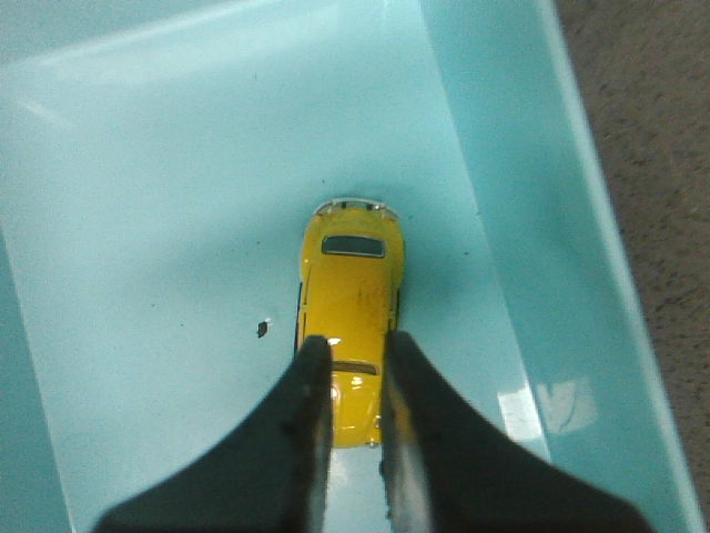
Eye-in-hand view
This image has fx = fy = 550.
yellow beetle visible? (Y/N) Y
Tell me if the open blue box @ 168,222 is nearer to the camera than 370 mm. (Y/N)
(Use None if it's out of view.) Y
How far is pixel 94,322 from me, looking through this camera? (in millimeters) Number only. 258
Looking at this photo, what's the depth of pixel 500,363? (in millimeters) Number only. 260
